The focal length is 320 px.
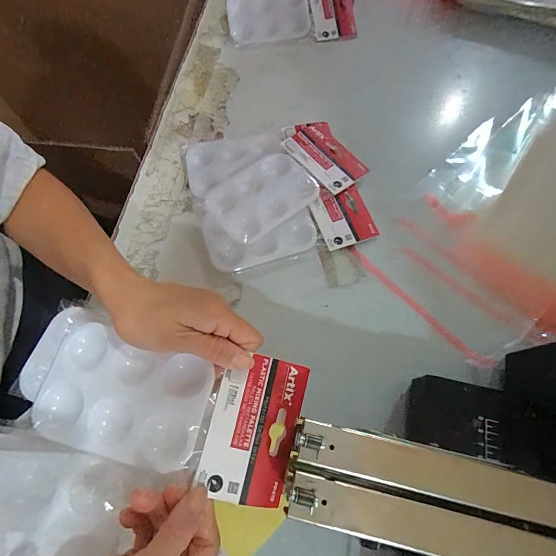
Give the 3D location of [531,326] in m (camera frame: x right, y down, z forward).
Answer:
(0.265, 0.051, 0.342)

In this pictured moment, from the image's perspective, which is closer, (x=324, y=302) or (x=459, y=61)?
(x=324, y=302)

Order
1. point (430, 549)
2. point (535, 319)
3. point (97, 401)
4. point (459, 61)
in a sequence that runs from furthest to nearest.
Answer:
point (459, 61) → point (535, 319) → point (97, 401) → point (430, 549)

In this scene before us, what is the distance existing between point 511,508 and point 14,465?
32.1cm

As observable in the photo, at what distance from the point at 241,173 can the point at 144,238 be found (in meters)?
0.141

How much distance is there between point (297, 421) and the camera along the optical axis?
0.206m

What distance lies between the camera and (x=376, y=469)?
198 mm

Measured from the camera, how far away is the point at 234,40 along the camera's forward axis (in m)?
0.506

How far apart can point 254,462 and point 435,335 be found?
0.232 meters

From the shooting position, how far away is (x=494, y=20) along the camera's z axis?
51.2cm

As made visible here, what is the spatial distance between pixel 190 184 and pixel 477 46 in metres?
0.497

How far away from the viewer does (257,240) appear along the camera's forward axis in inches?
14.26

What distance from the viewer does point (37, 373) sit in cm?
27.4

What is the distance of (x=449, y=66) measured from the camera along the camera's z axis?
55.2 centimetres

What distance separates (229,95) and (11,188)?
1.056 feet

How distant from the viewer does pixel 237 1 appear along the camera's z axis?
1.697 feet

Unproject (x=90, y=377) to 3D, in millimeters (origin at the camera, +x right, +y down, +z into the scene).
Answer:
(-141, 75, 236)

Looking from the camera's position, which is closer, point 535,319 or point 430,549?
point 430,549

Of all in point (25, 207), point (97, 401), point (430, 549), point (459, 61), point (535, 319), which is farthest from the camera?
point (459, 61)

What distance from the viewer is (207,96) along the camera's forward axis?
0.466 meters

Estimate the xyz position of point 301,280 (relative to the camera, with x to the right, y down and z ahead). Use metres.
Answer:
(0.026, 0.003, 0.368)

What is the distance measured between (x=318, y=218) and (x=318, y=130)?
5.04 inches

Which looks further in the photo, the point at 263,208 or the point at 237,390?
the point at 263,208
